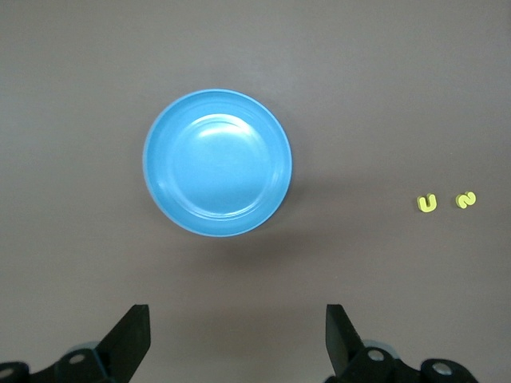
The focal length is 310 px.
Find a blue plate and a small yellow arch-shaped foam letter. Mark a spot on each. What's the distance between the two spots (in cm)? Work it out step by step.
Blue plate: pixel (217, 152), depth ≈ 42.7 cm
Small yellow arch-shaped foam letter: pixel (426, 203), depth ≈ 44.6 cm
Offset in the image plane ≈ 30.9 cm
Depth offset = 44.6 - 42.7 = 1.9 cm
Straight-line distance = √(offset in the image plane² + depth offset²) = √(30.9² + 1.9²) = 31.0 cm
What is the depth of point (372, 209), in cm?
44.8
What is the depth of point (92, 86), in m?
0.418
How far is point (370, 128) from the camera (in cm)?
42.7
